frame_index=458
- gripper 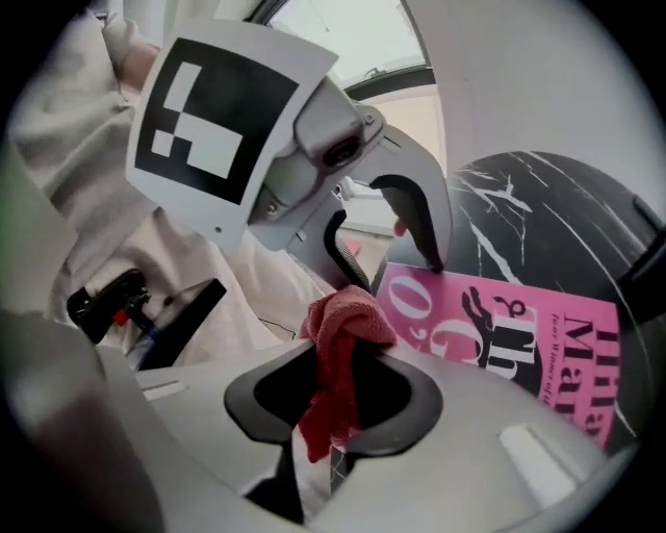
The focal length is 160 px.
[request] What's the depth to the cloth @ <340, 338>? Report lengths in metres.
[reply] 0.073 metres
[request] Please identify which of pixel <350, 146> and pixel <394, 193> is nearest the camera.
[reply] pixel <350, 146>
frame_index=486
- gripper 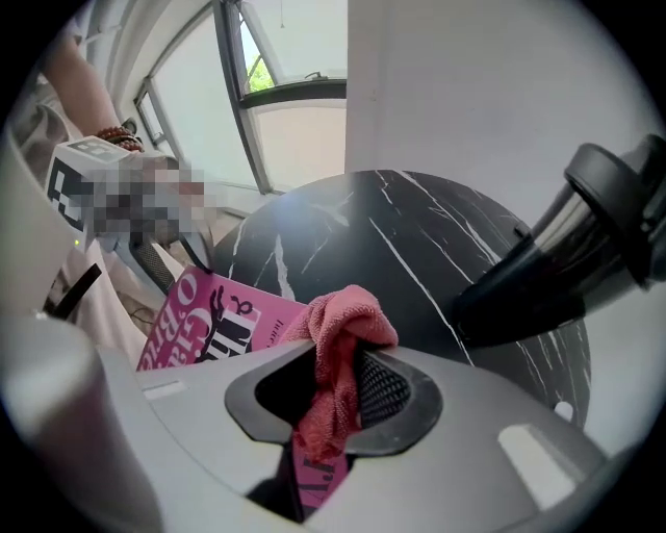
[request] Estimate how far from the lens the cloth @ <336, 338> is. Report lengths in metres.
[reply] 0.094 metres
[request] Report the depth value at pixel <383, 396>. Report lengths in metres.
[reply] 0.062 metres
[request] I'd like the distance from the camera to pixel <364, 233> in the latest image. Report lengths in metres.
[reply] 0.213 metres
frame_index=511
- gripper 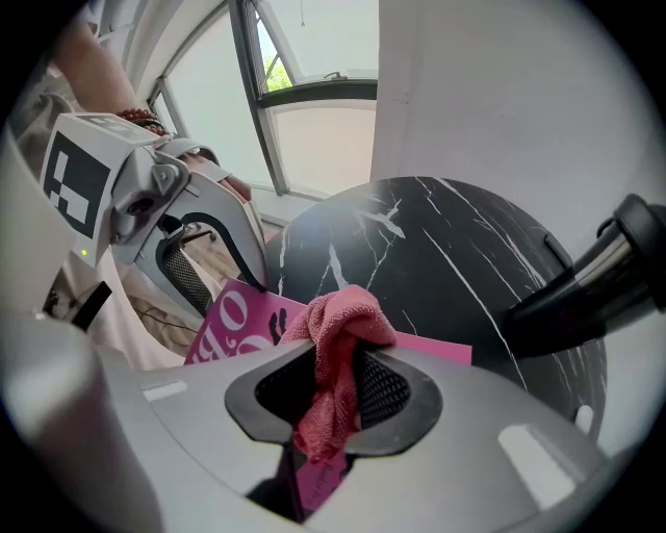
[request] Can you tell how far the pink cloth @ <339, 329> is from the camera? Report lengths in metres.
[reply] 0.089 metres
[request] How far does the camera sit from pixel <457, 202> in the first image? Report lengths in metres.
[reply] 0.180 metres
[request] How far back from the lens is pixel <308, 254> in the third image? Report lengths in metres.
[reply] 0.197 metres
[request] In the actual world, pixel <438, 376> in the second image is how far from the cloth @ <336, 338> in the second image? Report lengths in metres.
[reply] 0.061 metres
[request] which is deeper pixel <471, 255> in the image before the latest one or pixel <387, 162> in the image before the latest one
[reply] pixel <387, 162> in the image before the latest one
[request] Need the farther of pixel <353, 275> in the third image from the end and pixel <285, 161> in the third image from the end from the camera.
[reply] pixel <353, 275> in the third image from the end
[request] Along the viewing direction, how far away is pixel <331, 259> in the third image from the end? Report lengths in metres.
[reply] 0.120 metres
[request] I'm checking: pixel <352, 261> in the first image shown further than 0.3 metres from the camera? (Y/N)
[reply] N
